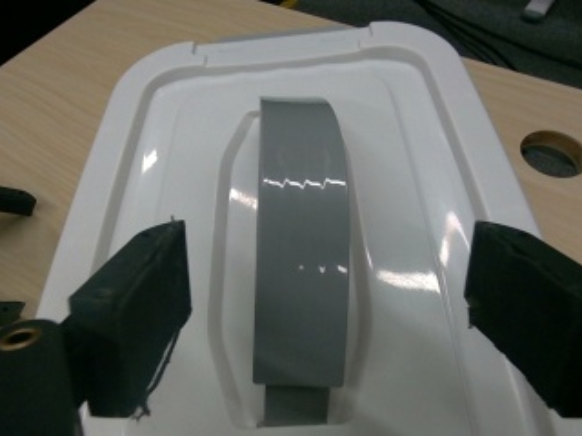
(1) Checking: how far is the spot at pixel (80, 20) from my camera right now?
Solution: 0.465 meters
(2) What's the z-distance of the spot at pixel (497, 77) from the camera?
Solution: 0.357 meters
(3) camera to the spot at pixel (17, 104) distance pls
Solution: 0.394 meters
